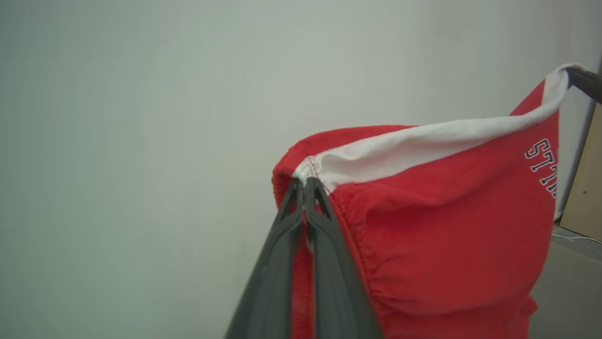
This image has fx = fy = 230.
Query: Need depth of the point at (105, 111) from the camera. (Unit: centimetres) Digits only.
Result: 33.5
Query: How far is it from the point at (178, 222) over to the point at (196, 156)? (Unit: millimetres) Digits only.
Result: 114
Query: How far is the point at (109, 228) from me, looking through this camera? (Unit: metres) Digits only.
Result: 0.320
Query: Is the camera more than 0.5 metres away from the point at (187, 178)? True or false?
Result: false
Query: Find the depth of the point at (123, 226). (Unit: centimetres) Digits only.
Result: 32.8
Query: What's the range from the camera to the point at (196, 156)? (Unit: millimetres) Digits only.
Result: 387
